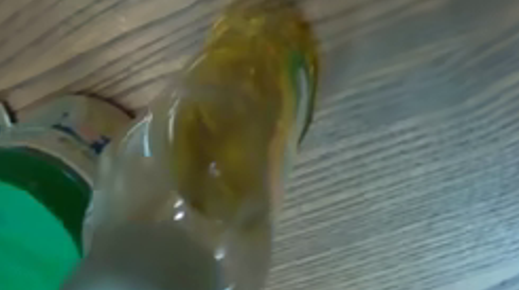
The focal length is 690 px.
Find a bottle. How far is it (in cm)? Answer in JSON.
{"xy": [174, 267], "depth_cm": 12.9}
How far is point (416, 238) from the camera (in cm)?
27.9
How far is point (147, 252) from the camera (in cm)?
13.0
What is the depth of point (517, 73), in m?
0.248
